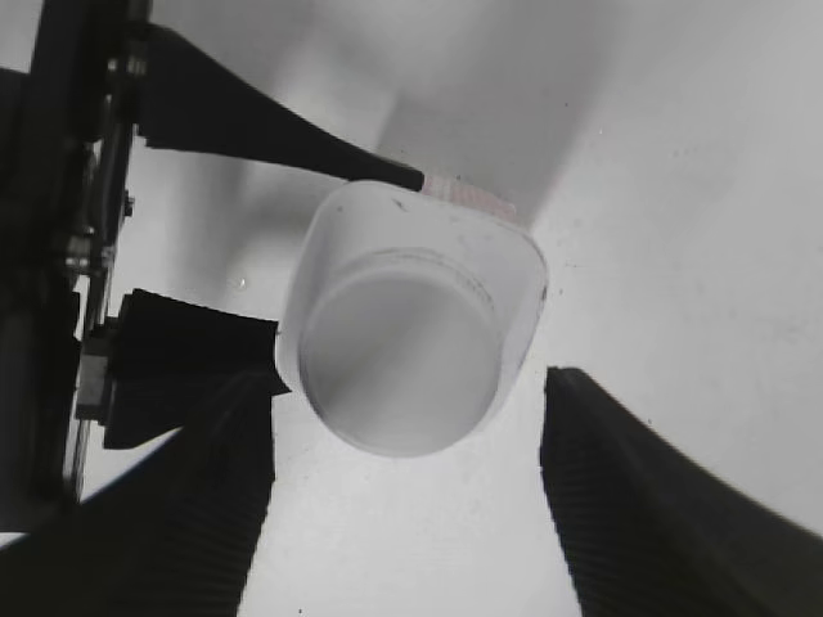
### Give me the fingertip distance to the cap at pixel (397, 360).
1.2 centimeters.

